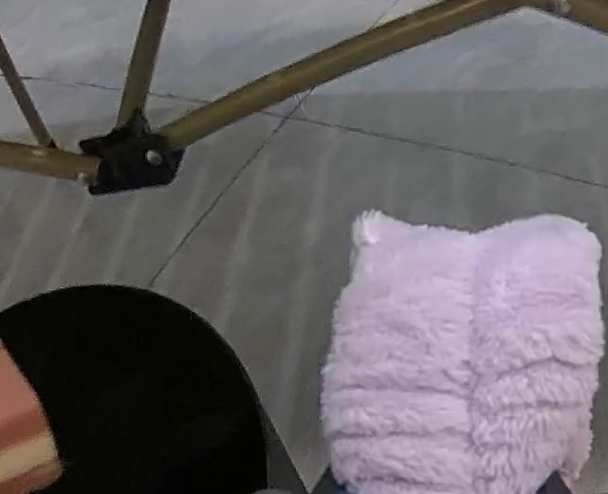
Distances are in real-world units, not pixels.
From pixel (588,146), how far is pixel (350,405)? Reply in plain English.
Straight line: 69.9cm.
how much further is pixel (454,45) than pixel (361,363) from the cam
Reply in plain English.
79.6cm.
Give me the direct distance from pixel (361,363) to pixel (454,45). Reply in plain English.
That's roughly 87.0cm.
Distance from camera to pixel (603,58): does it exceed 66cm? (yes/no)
Yes.
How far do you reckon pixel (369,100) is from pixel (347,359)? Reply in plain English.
Best guess: 77.3cm.
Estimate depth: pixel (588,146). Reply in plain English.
73.1cm from the camera.
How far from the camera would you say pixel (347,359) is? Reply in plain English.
12.1cm from the camera.
